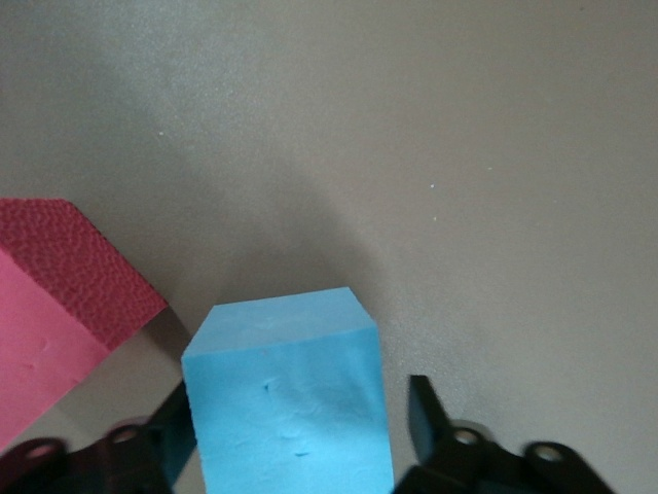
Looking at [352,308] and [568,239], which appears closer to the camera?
[352,308]

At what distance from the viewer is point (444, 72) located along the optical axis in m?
0.177

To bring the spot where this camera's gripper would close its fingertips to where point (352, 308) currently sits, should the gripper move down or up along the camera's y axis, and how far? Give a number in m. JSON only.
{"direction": "up", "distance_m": 0.041}

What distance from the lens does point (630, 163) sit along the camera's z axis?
192 millimetres

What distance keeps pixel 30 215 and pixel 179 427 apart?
0.086m

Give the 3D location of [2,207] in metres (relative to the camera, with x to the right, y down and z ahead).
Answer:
(-0.103, -0.014, 0.123)

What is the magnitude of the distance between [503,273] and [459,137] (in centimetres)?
6.8

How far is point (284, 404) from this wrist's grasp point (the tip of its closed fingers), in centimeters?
4.3

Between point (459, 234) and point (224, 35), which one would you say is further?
point (459, 234)

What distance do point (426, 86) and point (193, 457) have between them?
0.655ft

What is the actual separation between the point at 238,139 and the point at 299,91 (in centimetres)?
3.4

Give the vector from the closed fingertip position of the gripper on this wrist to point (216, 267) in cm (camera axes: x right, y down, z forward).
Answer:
(-4.1, -5.5, 1.1)

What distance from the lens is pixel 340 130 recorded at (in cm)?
17.5

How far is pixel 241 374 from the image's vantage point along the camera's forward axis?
121 millimetres

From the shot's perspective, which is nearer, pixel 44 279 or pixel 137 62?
pixel 44 279

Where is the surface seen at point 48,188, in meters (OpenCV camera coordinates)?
(-0.118, -0.026, 0.164)

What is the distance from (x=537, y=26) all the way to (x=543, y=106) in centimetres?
3.5

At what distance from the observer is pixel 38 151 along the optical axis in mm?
162

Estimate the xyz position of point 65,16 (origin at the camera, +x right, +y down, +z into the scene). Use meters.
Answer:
(-0.106, -0.093, 0.157)

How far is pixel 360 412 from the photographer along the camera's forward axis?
12.7 cm

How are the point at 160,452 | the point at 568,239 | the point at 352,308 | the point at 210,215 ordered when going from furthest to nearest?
the point at 568,239
the point at 210,215
the point at 352,308
the point at 160,452

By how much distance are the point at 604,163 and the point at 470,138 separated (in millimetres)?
69

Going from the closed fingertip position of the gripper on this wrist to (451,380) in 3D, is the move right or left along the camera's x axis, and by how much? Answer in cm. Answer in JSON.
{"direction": "right", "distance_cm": 6.9}

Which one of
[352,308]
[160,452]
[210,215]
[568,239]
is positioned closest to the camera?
[160,452]

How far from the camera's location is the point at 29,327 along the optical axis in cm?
11.3

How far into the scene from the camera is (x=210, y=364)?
121 mm

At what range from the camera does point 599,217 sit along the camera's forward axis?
19.3 centimetres
